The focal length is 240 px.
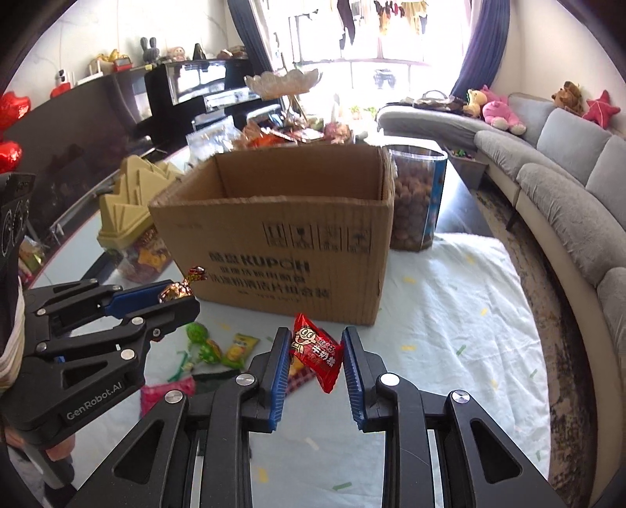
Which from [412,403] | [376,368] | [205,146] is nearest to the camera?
[412,403]

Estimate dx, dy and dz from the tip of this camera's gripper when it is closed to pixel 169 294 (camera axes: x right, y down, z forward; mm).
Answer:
(-95, -20, 4)

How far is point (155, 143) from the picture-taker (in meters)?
1.399

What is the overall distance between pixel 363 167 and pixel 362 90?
13.271 feet

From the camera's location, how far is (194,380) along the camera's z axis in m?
0.205

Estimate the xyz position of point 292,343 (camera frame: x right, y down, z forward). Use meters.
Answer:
(-0.011, 0.035, 0.110)

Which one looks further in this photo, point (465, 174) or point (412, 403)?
point (465, 174)

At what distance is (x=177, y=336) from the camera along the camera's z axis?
25.6 centimetres

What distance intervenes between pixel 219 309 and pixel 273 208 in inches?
6.96

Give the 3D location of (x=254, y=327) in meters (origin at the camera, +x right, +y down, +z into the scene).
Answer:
(-0.070, 0.067, 0.262)

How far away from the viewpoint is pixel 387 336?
0.240 metres

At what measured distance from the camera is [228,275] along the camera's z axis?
23.7cm

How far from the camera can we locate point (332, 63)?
2846 mm

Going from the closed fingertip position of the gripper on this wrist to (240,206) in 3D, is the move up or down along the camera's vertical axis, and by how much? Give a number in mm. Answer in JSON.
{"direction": "up", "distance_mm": 83}

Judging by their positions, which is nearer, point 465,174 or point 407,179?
point 407,179

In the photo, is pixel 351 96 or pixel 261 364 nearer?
pixel 261 364

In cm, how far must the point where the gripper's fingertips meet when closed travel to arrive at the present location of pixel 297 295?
10.8

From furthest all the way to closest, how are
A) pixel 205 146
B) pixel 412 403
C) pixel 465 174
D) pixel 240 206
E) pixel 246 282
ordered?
pixel 465 174, pixel 205 146, pixel 246 282, pixel 240 206, pixel 412 403

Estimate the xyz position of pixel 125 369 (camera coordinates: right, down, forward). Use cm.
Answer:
(-7.8, 4.1, 6.9)

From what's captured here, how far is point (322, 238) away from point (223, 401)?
133 mm

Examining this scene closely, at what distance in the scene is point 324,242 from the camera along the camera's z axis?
0.177m

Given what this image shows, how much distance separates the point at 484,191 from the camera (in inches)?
50.81

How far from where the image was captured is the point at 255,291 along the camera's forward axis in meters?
0.246

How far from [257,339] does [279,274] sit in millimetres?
82

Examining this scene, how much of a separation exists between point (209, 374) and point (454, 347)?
25.5cm

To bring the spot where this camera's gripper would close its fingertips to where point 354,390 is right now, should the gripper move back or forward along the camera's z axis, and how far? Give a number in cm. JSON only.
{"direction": "back", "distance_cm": 5.1}

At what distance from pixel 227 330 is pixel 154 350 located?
0.348 feet
